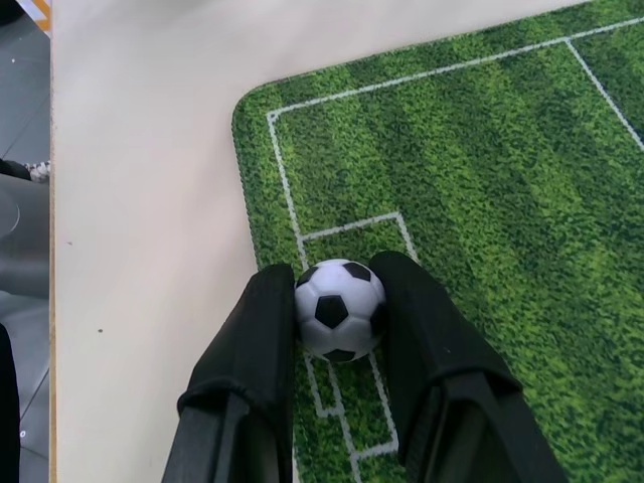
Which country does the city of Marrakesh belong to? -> Marrakesh is in Morocco.
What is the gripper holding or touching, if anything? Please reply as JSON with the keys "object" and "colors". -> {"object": "small soccer ball", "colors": ["white", "black"]}
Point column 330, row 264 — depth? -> About 8.8 cm.
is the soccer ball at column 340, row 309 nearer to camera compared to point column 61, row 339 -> yep
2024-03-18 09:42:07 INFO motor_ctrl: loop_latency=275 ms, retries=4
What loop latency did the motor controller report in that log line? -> The motor controller reported a loop latency of 275 ms.
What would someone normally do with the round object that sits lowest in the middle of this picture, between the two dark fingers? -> It is normally used for playing soccer, though this one looks like a miniature version.
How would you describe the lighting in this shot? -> Fairly soft and even
